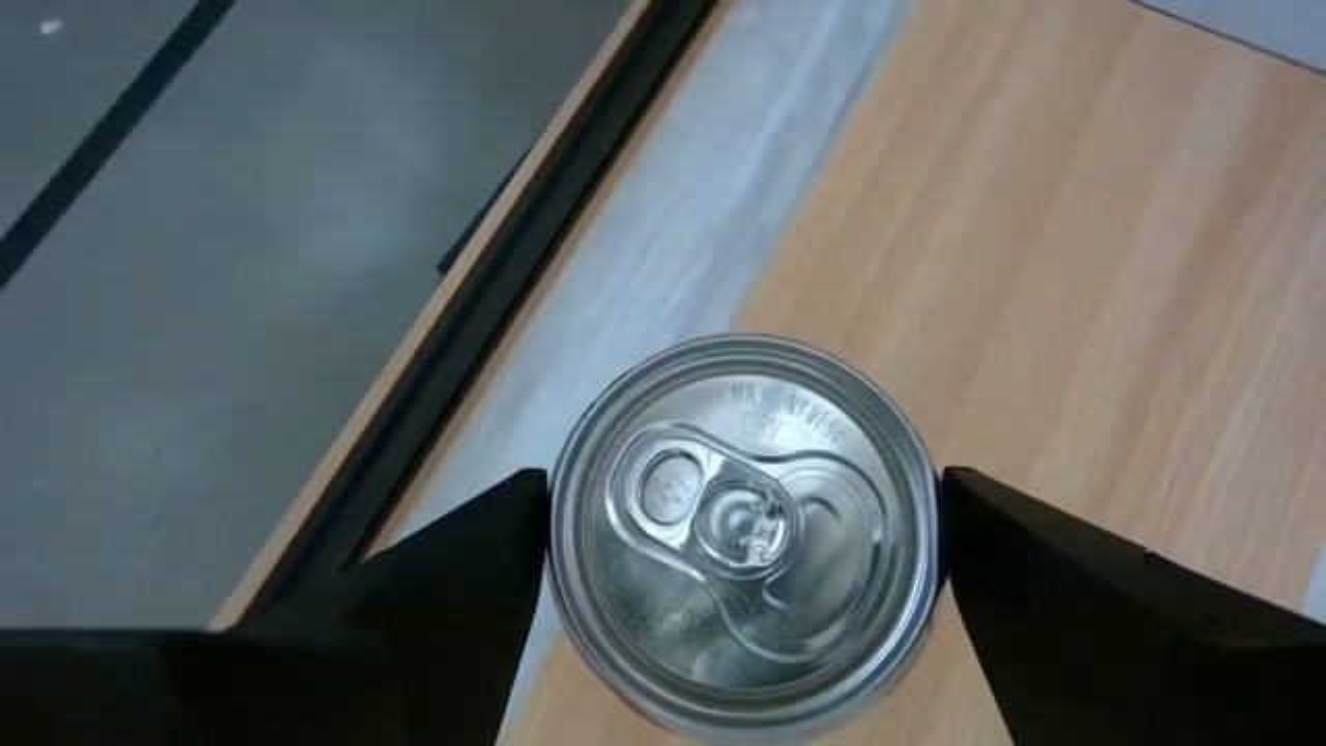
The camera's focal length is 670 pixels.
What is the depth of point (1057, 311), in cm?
22.1
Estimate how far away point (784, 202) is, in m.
0.279
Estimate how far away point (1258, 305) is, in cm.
21.8
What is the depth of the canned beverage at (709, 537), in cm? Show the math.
Actual size ≈ 5.0 cm
Opposite edges: (554, 537), (935, 537)
Size in pixels = 935 - 554 = 381 px
Distance = focal length · actual size / size in pixels = 670 · 5.0 / 381 = 8.8 cm
